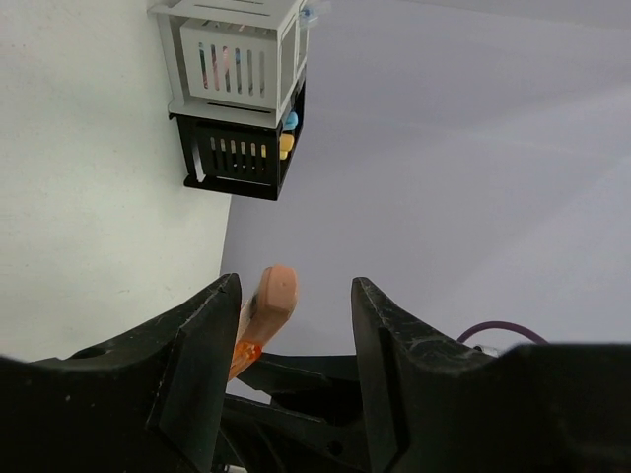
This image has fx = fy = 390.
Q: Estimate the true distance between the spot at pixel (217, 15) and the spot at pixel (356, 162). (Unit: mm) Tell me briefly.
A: About 466 mm.
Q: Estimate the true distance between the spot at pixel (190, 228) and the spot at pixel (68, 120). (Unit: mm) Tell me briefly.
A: About 293 mm.
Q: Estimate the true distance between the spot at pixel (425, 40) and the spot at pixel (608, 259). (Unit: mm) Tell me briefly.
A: About 572 mm.
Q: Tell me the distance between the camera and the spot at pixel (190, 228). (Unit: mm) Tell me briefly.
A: 578 mm.
